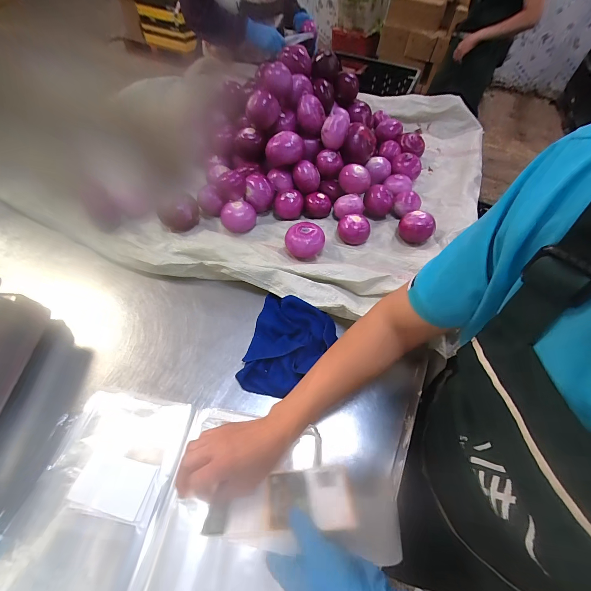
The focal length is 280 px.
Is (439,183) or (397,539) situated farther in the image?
(439,183)

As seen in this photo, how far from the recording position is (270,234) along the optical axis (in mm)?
665

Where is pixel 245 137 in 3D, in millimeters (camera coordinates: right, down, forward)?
(-122, -385, 693)

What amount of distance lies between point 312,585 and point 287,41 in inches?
57.60

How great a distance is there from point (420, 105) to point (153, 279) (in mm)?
982

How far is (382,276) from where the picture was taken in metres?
0.545

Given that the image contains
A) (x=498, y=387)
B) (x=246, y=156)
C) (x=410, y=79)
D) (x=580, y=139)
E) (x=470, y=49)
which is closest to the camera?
(x=580, y=139)

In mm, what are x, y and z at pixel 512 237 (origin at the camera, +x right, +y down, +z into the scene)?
(169, -45, 221)

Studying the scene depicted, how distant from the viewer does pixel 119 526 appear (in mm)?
356

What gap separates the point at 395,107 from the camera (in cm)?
96.5

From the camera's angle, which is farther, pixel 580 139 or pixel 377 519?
pixel 377 519

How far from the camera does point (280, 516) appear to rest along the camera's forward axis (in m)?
0.333

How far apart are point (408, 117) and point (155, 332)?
3.316 ft

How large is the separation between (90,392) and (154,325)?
145 mm

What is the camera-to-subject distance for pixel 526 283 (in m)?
0.213

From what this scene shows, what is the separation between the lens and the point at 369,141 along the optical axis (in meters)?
0.713

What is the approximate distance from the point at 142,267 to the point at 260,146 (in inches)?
15.98

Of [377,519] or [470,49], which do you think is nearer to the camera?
[377,519]

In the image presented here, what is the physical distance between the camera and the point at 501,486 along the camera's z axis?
274 mm

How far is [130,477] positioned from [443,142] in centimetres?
114.5

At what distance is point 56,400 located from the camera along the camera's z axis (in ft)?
1.502

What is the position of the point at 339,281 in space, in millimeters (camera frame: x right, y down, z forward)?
(86, -28, 558)

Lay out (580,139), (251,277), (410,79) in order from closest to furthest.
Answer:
(580,139) < (251,277) < (410,79)
